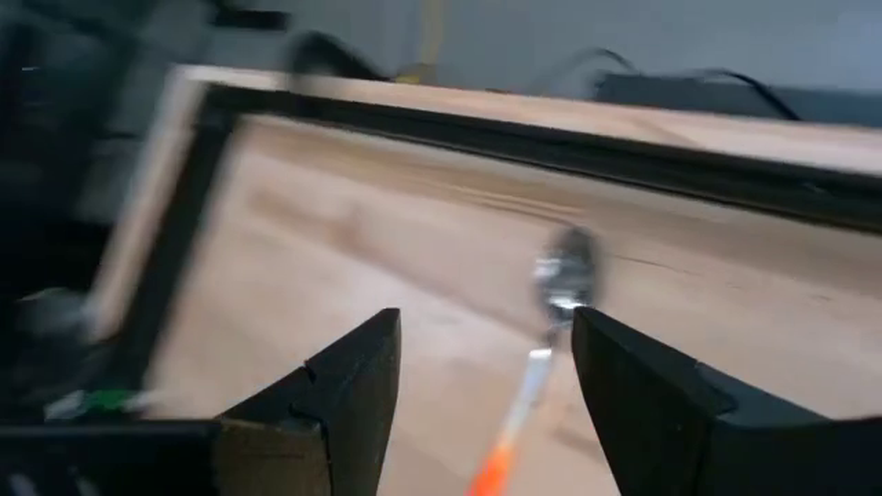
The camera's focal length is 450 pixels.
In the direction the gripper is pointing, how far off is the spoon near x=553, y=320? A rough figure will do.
13 cm.
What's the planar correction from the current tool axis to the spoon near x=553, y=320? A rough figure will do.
You'd move 5 cm right and 7 cm down.
